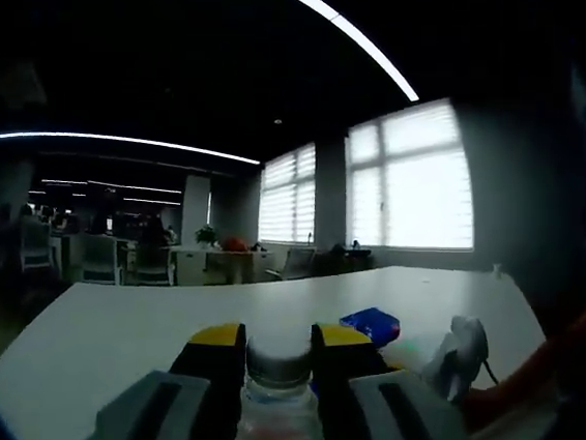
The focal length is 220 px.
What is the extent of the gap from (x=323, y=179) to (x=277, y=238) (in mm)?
1484

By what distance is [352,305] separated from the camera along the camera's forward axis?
0.720 metres

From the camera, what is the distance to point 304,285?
3.527ft

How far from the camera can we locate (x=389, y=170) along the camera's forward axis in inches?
100.38

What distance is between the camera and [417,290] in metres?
0.895

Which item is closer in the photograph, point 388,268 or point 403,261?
point 388,268

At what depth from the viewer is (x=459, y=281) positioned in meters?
0.994

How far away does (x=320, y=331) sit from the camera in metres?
0.097

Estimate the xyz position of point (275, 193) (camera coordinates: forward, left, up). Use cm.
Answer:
(440.4, 34.4, 54.1)

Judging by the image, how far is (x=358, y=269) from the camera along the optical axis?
8.149 feet

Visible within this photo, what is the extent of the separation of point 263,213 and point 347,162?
7.475 ft

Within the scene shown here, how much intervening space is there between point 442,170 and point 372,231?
118.4 centimetres

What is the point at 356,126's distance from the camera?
2.974 metres

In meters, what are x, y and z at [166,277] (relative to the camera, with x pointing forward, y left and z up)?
(2.257, 1.516, -0.695)

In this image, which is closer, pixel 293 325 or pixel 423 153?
pixel 293 325

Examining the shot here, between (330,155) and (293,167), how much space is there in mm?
955

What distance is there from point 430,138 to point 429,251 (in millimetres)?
1310

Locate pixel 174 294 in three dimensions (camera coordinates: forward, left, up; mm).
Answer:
(681, 427, -270)

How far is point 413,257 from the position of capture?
219.3cm

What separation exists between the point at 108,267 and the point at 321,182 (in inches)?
124.21

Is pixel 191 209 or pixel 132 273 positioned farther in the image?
pixel 191 209

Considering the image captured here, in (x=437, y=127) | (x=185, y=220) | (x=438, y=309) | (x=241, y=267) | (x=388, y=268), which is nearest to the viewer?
(x=438, y=309)

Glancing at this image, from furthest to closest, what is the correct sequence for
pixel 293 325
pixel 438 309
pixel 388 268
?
pixel 388 268 → pixel 438 309 → pixel 293 325
